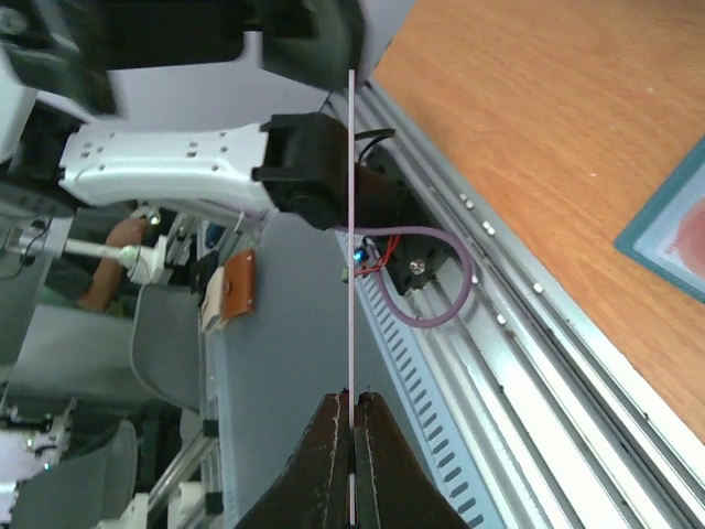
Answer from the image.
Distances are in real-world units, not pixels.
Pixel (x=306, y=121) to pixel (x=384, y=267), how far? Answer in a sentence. Taking depth into account, pixel (x=306, y=121) and pixel (x=384, y=267) are 16 centimeters apart.
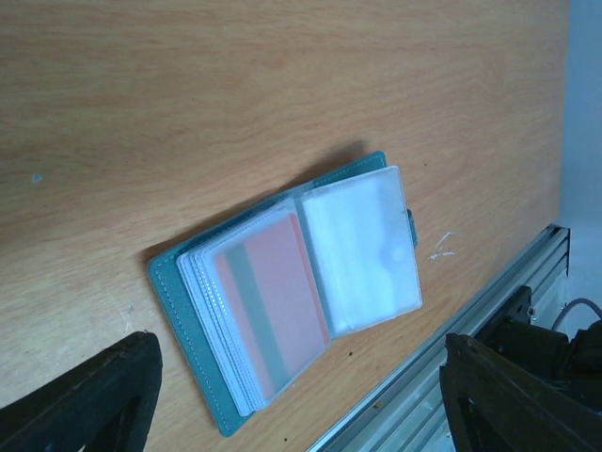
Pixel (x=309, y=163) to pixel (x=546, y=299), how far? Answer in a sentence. Taking depth into account, pixel (x=309, y=163) and pixel (x=546, y=299) are 53 centimeters apart.
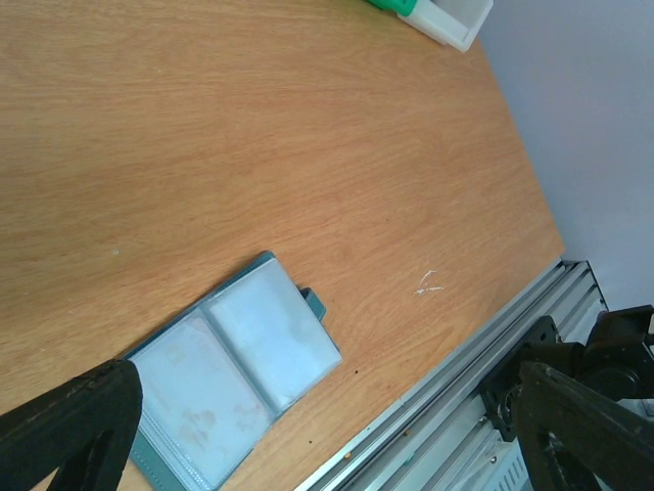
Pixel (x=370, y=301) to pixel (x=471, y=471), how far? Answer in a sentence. Taking depth into account, pixel (x=370, y=301) and pixel (x=471, y=471) are 20 centimeters apart.
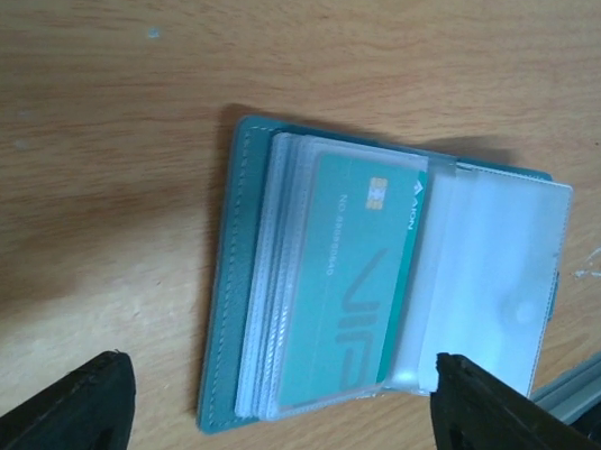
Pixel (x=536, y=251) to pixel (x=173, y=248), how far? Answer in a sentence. Taking depth into account, pixel (x=536, y=251) and pixel (x=173, y=248) are 15 centimeters apart.
